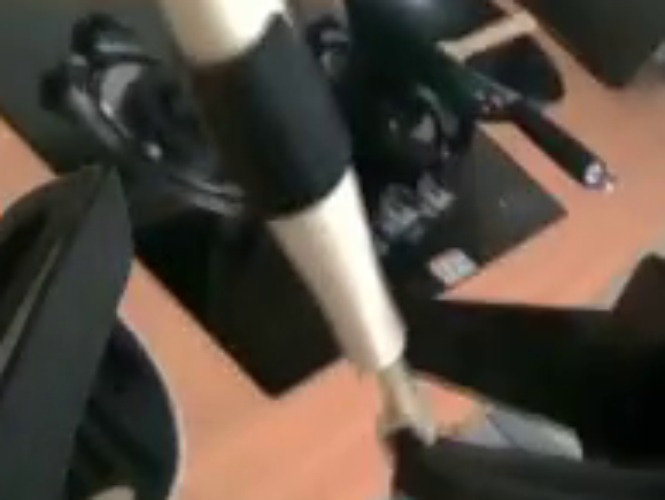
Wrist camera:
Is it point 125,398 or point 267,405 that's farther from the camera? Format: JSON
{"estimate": "point 267,405"}
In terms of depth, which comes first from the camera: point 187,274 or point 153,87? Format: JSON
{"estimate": "point 187,274"}
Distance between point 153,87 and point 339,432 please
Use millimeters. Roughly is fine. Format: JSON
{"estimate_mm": 331}
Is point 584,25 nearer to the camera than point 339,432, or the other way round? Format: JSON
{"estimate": "point 339,432"}
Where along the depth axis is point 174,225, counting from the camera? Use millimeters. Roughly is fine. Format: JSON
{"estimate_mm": 827}
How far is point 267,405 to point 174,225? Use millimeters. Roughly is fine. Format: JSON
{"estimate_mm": 162}
